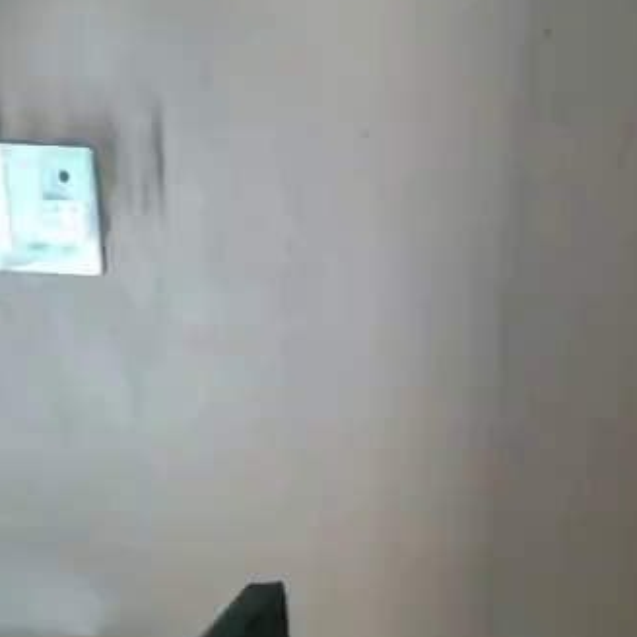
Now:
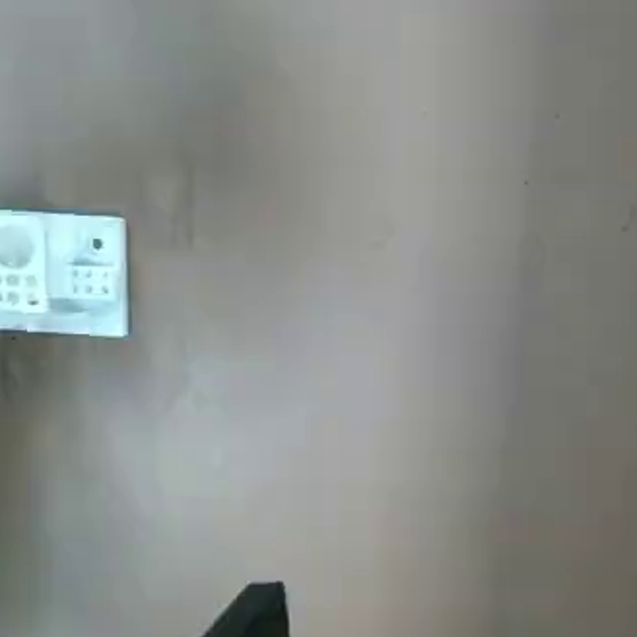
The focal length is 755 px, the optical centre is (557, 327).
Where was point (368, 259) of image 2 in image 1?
[349, 198]
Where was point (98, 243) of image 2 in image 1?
[64, 176]
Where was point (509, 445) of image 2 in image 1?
[497, 394]
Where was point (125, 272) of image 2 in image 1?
[94, 208]
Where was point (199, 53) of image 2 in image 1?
out of view
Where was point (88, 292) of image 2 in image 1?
[55, 228]
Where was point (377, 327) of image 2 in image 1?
[359, 270]
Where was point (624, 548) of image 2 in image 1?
[614, 500]
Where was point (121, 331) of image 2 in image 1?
[92, 269]
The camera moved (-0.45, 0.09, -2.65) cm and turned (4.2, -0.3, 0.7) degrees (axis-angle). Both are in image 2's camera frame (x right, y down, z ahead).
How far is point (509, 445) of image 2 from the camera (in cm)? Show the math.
Same point in image 1: (497, 394)
Lens distortion: small
With the camera's turn undone = (497, 394) rotated by (-4.2, 0.3, -0.7) degrees = (502, 451)
Parallax in x = 502 - 509 = -7 px, too small to triangulate
Estimated depth ~ 62.0 cm
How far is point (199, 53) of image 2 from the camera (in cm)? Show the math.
Same point in image 1: out of view, so can't triangulate
Estimated depth ~ 59.4 cm
